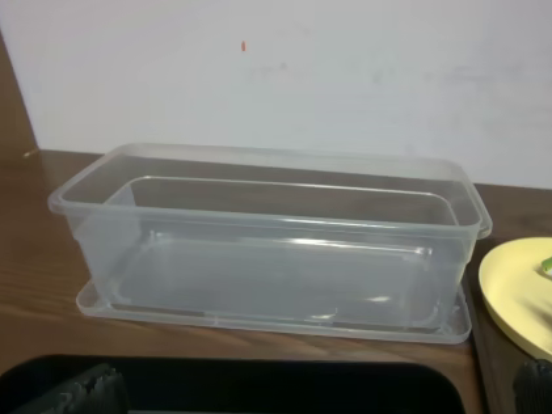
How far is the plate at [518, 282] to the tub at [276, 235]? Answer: 23.5 cm
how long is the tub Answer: 29.0 cm
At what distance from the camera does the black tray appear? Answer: 26.7 cm
